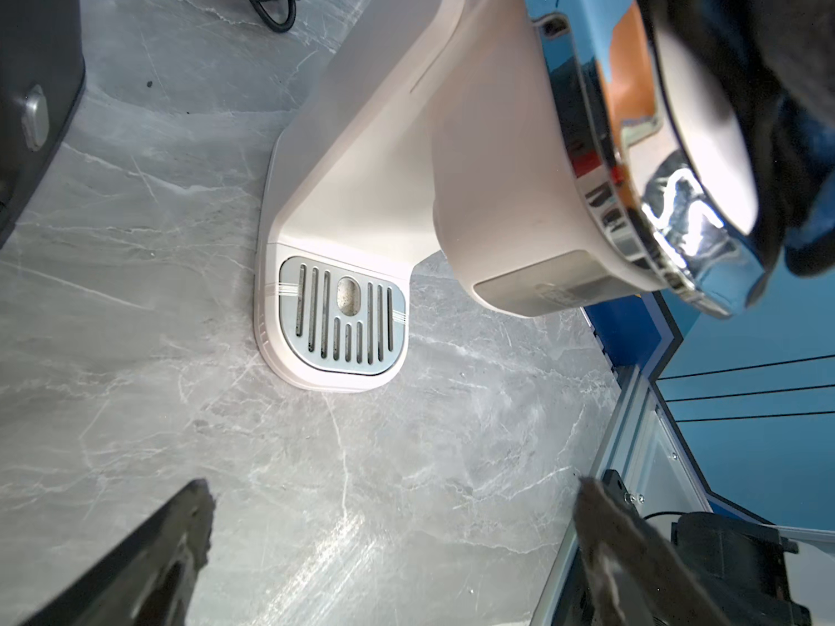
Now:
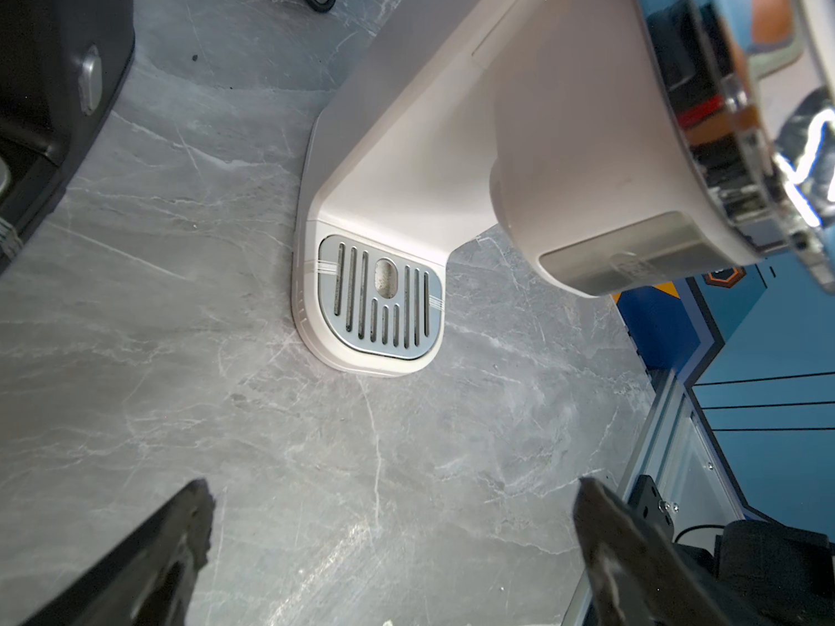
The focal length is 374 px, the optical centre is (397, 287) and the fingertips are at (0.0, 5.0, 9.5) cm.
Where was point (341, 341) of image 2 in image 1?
[304, 361]
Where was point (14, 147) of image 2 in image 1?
out of view
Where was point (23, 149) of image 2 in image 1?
out of view
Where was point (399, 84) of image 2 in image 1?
[348, 115]
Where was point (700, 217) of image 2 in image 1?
[601, 254]
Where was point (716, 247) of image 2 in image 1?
[622, 278]
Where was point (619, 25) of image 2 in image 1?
[531, 76]
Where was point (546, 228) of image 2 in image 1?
[478, 260]
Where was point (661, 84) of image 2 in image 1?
[561, 135]
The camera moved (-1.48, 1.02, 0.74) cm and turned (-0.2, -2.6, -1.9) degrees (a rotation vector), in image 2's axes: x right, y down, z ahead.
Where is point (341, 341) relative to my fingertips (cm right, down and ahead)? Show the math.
Match in image 1: (304, 361)
Lens distortion: small
With the camera's turn undone = (304, 361) rotated by (0.2, 2.6, 1.9) degrees = (320, 356)
Parallax in x = 320 - 341 = -21 px
Pixels from centre = 320 - 397 = -77 px
Depth = (focal length * move right - pixels from centre * move ahead) / parallax = (374 * (-1.48) - (-77) * 0.74) / (-21) = (-553.52 - (-56.98)) / (-21) = -496.54 / (-21) = 23.6 cm
Right of the camera ~ -3.5 cm
Down from the camera ~ 3.2 cm
Offset = (right, down, depth) - fingertips = (-3.5, 3.2, 23.6) - (0.0, 5.0, 9.5) = (-3.5, -1.8, 14.1) cm
Between the fingers? no
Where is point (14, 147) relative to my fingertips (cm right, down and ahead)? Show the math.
Match in image 1: out of view, so can't triangulate
Depth ~ 16.3 cm
Right of the camera ~ -16.8 cm
Down from the camera ~ -5.7 cm
Offset = (right, down, depth) - fingertips = (-16.8, -5.7, 16.3) - (0.0, 5.0, 9.5) = (-16.8, -10.7, 6.8) cm
Between the fingers? no
